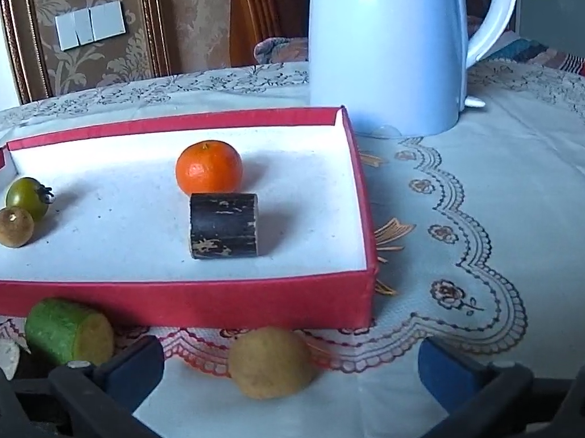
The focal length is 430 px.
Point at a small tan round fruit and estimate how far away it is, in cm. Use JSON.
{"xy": [270, 364], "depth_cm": 14.9}
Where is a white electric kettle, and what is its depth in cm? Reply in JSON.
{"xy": [393, 54], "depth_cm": 32.9}
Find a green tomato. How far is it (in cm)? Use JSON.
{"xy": [27, 195], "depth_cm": 26.0}
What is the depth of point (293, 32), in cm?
120.1
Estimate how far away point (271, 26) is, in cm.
114.1
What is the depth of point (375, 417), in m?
0.146
